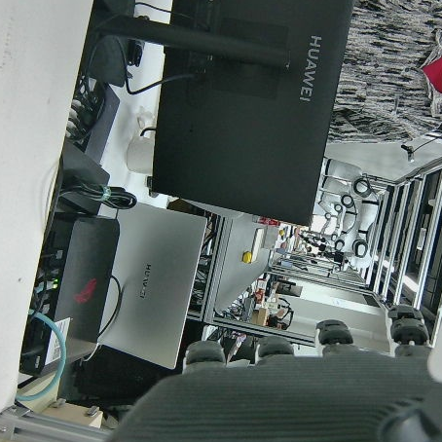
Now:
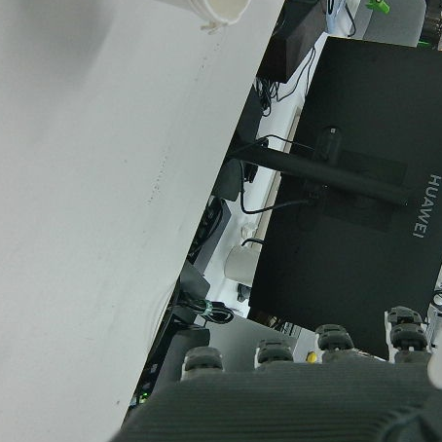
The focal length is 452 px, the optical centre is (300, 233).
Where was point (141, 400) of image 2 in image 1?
[53, 286]
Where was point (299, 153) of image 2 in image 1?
[178, 23]
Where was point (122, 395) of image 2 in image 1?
[23, 272]
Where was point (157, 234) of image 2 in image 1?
[21, 105]
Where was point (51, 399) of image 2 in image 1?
out of view
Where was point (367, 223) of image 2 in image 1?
[256, 92]
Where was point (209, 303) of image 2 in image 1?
[107, 187]
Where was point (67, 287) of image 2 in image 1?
out of view
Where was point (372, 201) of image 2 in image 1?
[258, 69]
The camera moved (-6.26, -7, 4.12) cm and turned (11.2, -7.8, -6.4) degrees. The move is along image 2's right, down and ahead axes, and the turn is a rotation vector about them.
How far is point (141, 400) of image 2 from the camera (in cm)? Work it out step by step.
In image 1: (53, 286)
Lens distortion: small
Corrected for the turn = (53, 286) rotated by (-11.2, 7.8, 6.4) degrees = (112, 348)
Shift in y = 348 - 400 = -52 px
Pixels from centre = 348 - 233 = 115 px
Depth = (focal length · move down - pixels from centre · move ahead) / shift = (452 · (-7) - 115 · 4.12) / (-52) = (-3164 - 473.8) / (-52) = -3637.8 / (-52) = 70.0 cm
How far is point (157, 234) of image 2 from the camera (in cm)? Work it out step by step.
In image 1: (21, 105)
Lens distortion: small
Corrected for the turn = (21, 105) rotated by (-11.2, 7.8, 6.4) degrees = (118, 178)
Shift in y = 178 - 234 = -56 px
Pixels from centre = 178 - 233 = -55 px
Depth = (focal length · move down - pixels from centre · move ahead) / shift = (452 · (-7) - (-55) · 4.12) / (-56) = (-3164 - (-226.6)) / (-56) = -2937.4 / (-56) = 52.5 cm
